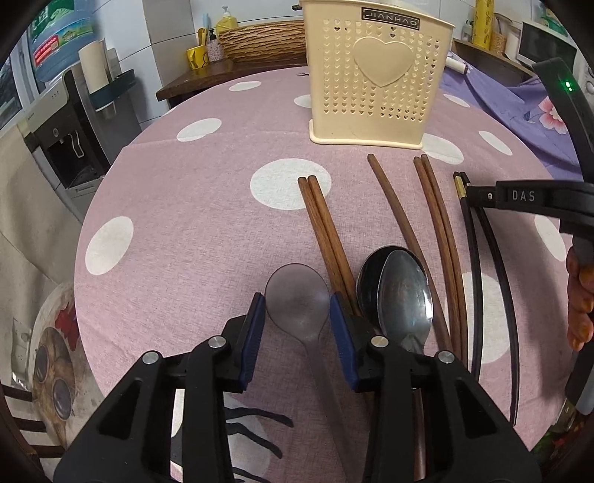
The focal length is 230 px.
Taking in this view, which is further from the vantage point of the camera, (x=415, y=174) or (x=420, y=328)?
(x=415, y=174)

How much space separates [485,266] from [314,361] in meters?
0.146

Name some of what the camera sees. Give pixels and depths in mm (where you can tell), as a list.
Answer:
- pink dotted table [193,208]: 181 mm
- water dispenser [71,123]
- cream perforated utensil holder [377,78]: 160 mm
- woven basket [260,39]
- clear plastic spoon [299,297]

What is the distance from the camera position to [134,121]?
635 mm

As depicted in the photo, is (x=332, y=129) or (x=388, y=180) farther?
(x=332, y=129)

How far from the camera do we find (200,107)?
33.6 cm

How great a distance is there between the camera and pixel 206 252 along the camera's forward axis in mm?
155

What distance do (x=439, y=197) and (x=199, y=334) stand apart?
0.693 feet

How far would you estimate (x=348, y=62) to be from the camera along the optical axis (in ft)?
0.494

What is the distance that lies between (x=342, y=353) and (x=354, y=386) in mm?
20

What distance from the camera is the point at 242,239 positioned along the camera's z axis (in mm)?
160

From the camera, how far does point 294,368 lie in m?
0.108

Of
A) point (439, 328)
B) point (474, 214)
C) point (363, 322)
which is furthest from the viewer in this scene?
point (474, 214)

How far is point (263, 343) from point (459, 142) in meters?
0.333

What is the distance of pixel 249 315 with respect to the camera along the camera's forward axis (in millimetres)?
95

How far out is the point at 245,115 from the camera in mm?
287

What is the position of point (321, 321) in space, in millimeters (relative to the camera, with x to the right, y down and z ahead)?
(13, 43, 117)

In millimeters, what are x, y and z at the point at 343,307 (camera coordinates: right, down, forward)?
(21, 31, 99)
